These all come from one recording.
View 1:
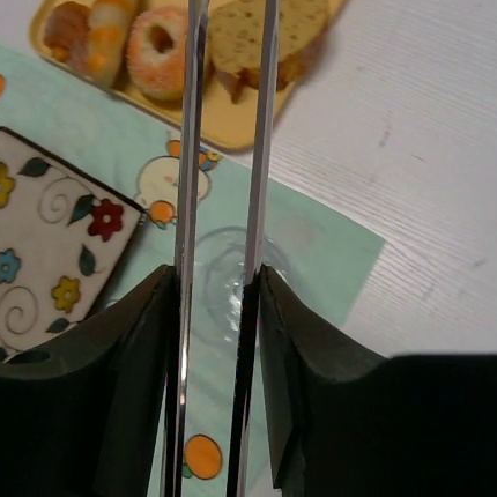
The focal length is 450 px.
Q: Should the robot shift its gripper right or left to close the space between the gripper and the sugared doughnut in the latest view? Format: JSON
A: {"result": "left"}
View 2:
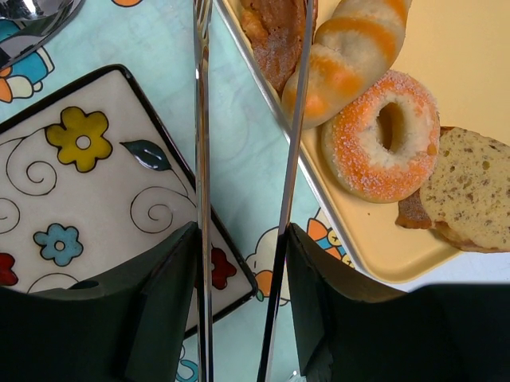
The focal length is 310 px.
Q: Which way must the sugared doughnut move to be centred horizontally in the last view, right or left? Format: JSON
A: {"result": "left"}
